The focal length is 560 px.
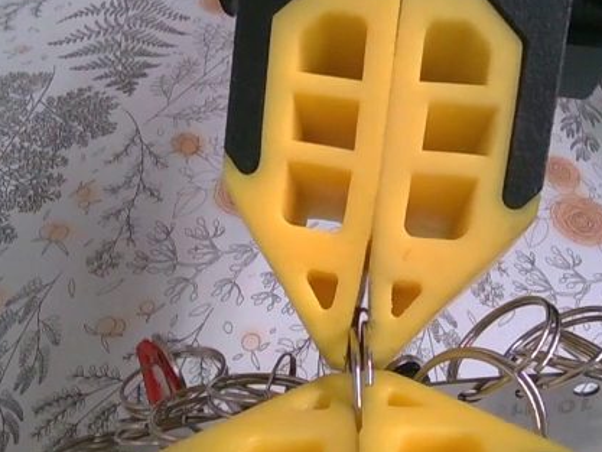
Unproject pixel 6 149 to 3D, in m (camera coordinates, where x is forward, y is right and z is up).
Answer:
(0.353, -0.178, 0.047)

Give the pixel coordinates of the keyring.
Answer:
(360, 354)

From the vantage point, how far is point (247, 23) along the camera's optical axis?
8.8 centimetres

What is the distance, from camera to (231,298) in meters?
0.29

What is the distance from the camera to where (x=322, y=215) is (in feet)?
0.35

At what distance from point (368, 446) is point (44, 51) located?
42.7cm

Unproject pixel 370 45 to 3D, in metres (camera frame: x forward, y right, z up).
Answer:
(0.085, 0.011, 0.028)

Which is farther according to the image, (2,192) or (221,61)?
(221,61)

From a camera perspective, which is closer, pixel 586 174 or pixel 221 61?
pixel 586 174

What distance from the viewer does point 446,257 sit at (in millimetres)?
87

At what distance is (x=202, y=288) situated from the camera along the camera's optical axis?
0.29 m

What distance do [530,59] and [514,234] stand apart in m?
0.03

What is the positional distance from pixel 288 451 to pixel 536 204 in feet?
0.17

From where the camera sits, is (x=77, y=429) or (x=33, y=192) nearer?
(x=77, y=429)

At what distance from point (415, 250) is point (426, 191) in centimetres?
1.0

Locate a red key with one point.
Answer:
(156, 368)

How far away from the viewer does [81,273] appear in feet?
0.98

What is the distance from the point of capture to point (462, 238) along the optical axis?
3.39 inches

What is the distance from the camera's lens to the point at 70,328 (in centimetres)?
27.9
